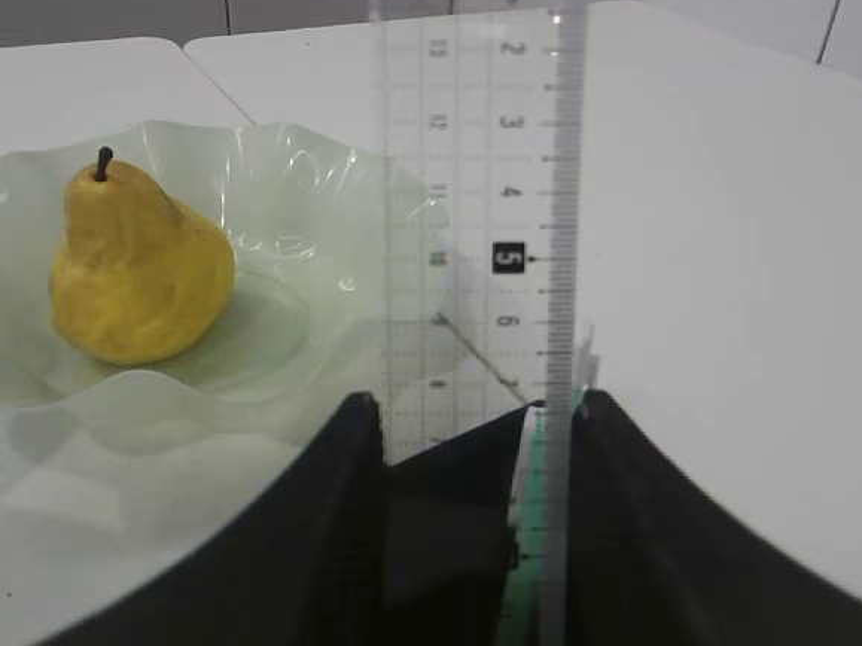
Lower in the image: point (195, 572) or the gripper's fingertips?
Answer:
point (195, 572)
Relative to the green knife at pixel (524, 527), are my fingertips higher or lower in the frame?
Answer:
higher
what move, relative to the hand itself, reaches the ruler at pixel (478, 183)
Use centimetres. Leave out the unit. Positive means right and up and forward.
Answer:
(0.1, 3.7, 1.0)
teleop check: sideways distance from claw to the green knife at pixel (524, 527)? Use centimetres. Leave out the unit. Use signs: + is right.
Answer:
0.9
